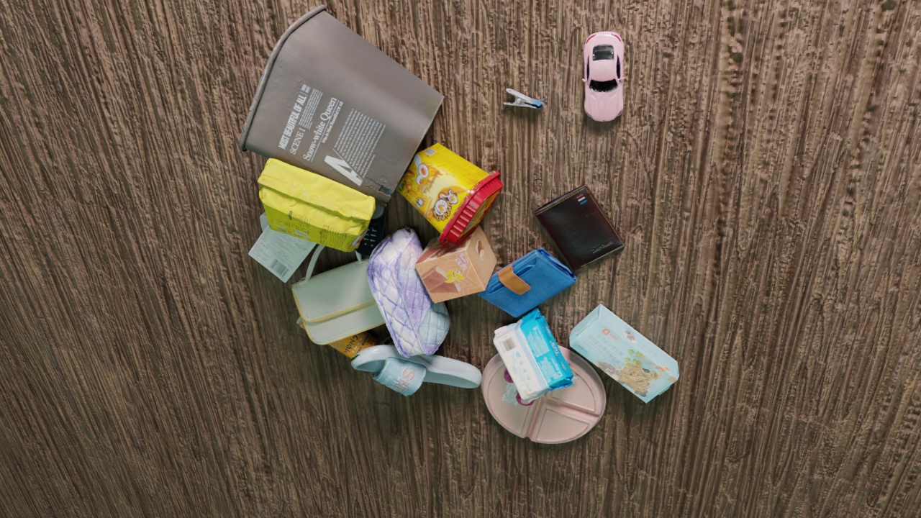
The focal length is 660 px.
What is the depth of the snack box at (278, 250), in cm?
114.1
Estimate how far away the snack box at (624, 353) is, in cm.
109.5
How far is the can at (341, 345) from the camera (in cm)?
122.8
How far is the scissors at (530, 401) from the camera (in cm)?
115.4
